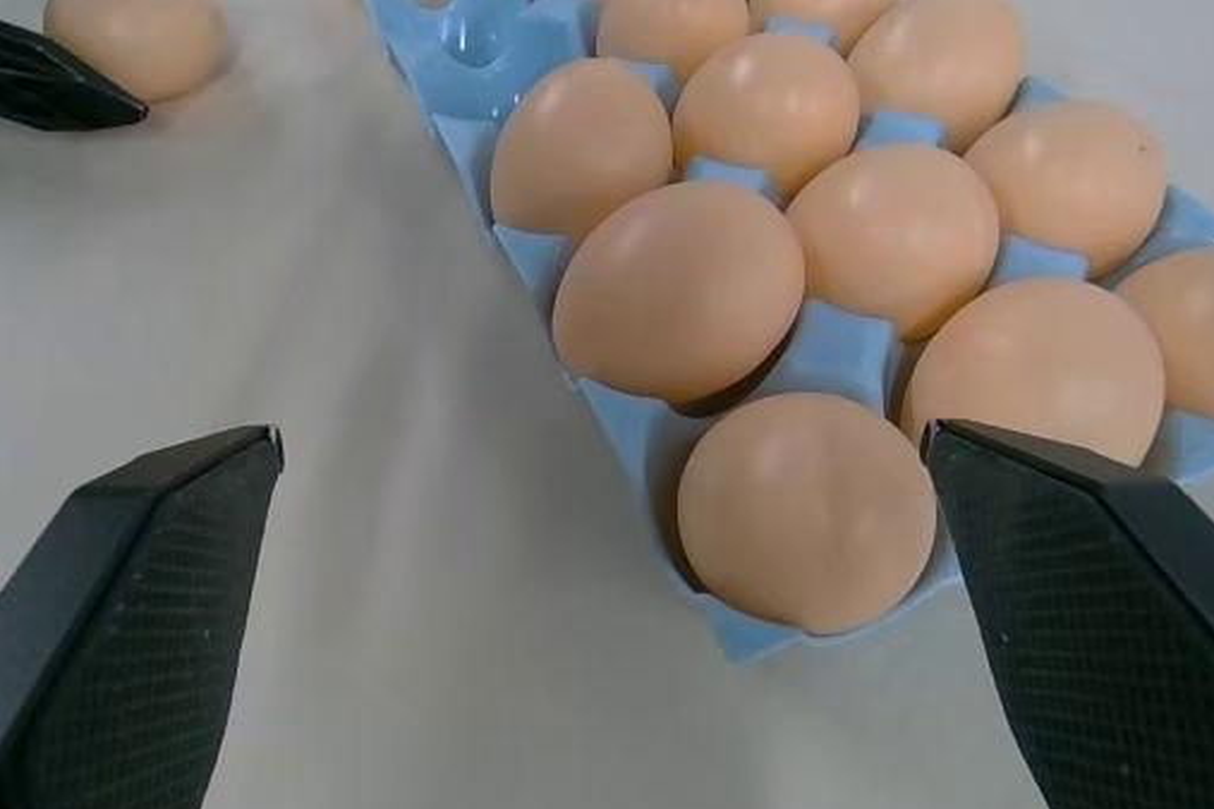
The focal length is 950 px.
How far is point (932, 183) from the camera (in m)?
0.19
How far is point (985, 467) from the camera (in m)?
0.09
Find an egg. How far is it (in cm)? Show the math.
Location: (676, 297)
Opposite edges: (576, 253), (792, 325)
Span in the image = √((792 − 576)² + (325 − 253)²) = 228 px
Real span ≈ 4.5 cm
Distance = focal length × real span ÷ span in the image = 950 × 4.5 ÷ 228 = 18.8 cm
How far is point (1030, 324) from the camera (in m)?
0.17
